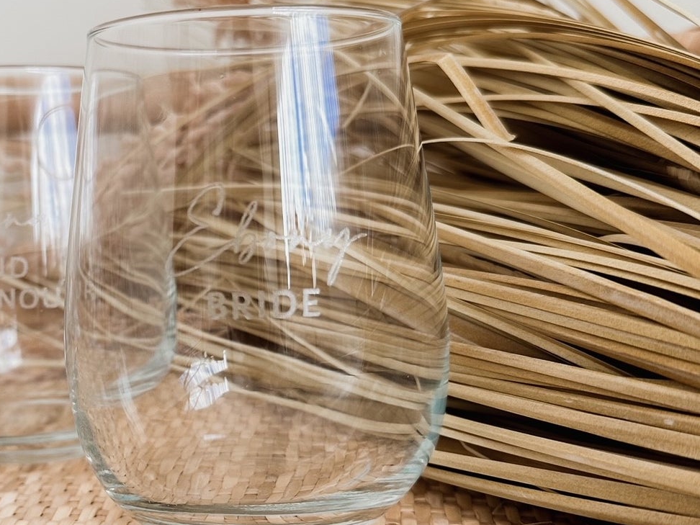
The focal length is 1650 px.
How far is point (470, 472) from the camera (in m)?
0.422
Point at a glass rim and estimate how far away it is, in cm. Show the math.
Pixel: (240, 14)
Opposite edges: (87, 34), (400, 20)
Size in the image = sqrt((400 - 87)^2 + (34 - 20)^2) = 313 px
Actual size: about 6.8 cm
Depth = focal length * actual size / size in the image = 1650 * 6.8 / 313 = 35.8 cm
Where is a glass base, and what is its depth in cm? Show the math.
Pixel: (258, 522)
Opposite edges: (132, 516), (402, 495)
Size in the image = sqrt((402 - 132)^2 + (516 - 495)^2) = 271 px
Actual size: about 6.2 cm
Depth = focal length * actual size / size in the image = 1650 * 6.2 / 271 = 37.7 cm
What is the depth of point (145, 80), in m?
0.370
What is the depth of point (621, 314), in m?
0.389
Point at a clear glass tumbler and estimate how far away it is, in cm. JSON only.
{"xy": [255, 274], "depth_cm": 36.0}
